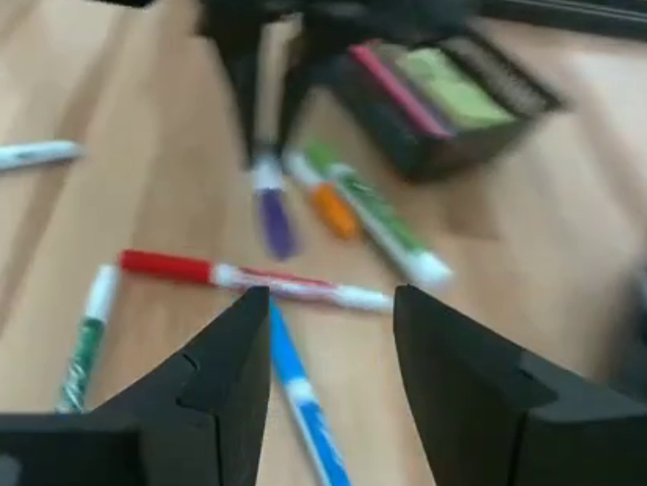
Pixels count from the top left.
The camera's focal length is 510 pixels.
Am I to the right of the green marker seen at 430,275, meaning I should slide left?
A: Yes
B: No
B
The gripper should point straight at the blue-capped white marker seen at 290,370. How far must it move in each in-plane direction?
A: 1 centimeter to the left, then 8 centimeters up
B: 1 centimeter to the left, then 8 centimeters down
B
depth of the blue-capped white marker seen at 290,370
A: 43 centimeters
B: 167 centimeters
C: 22 centimeters
D: 85 centimeters
C
